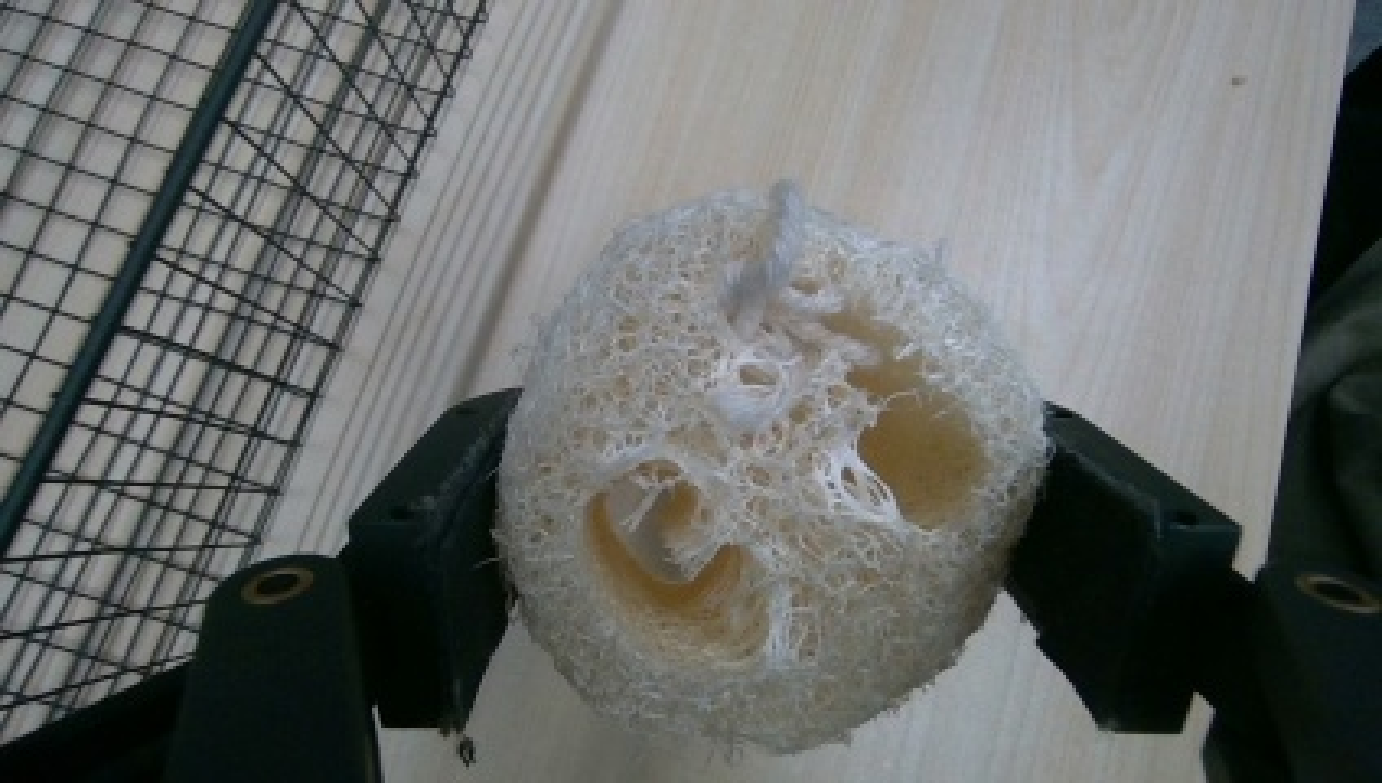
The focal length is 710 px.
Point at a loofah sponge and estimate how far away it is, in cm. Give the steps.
Location: (774, 455)
Endpoints: (639, 726), (877, 239)
Span in pixels = √((877 - 639)² + (726 - 239)²) = 542 px
Actual span ≈ 5.8 cm
Depth = focal length × actual span / span in pixels = 710 × 5.8 / 542 = 7.6 cm
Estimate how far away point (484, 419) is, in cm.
8.6
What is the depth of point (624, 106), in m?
0.205
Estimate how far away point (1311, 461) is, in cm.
27.7
